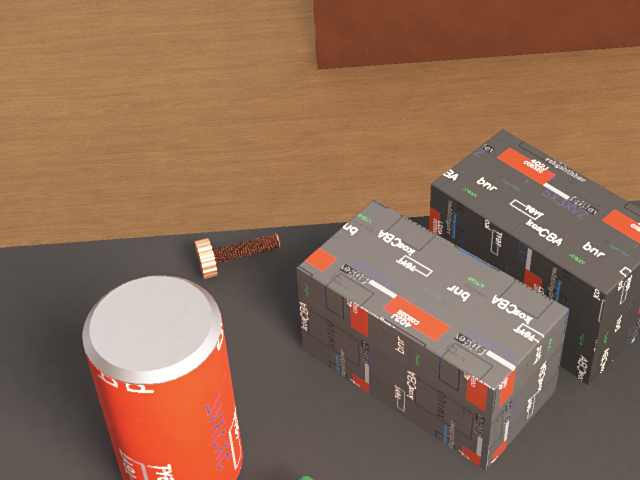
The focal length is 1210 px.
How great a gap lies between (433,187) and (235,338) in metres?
0.148

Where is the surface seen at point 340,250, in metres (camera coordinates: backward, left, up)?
(-0.663, -0.011, -0.006)

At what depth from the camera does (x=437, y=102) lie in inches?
89.23

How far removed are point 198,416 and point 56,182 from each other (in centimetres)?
164.1

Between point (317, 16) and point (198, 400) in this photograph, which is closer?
point (198, 400)

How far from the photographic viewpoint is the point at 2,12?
2519 millimetres

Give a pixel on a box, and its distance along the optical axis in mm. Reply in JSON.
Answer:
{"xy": [431, 331], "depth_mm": 622}

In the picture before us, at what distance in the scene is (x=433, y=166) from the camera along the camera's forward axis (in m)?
2.148

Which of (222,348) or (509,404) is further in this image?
(509,404)

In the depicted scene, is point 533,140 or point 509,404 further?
point 533,140

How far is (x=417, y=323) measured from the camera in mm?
626

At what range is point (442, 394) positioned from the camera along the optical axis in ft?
2.074

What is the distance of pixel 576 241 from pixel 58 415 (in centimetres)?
30.5

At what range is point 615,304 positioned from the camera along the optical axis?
2.120 feet

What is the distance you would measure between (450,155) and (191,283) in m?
1.614

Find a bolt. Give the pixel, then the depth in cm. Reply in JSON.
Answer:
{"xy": [230, 252], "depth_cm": 74.7}

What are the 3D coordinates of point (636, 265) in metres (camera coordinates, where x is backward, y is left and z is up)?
(-0.640, -0.167, -0.013)

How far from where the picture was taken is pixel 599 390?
2.239 ft

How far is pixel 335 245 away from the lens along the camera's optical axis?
666 mm
